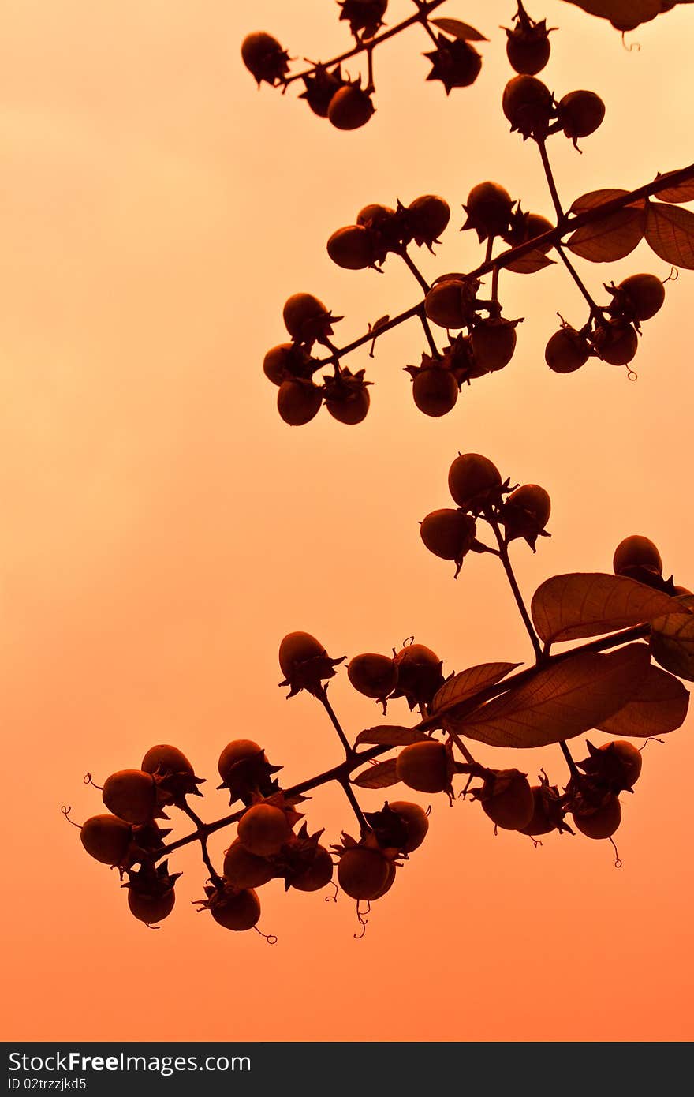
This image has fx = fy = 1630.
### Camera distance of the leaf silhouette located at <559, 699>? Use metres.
0.323m

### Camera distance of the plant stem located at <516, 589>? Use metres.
0.343m

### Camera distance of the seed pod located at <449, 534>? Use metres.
0.366m

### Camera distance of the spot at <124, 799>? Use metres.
0.357m

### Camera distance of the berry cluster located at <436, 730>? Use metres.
0.343m

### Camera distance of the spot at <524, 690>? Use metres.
0.328m

